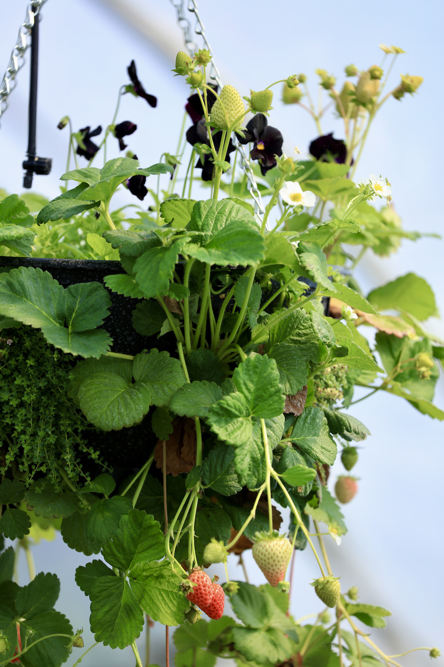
Input: Report the longest visible dimension of the unripe green strawberry near (272,556). A rough figure will do. Spell it out.
Output: twenty-nine millimetres
Input: Give your best guess for how wide the unripe green strawberry near (272,556) is. A rough figure will do. Spell it out.
Output: twenty millimetres
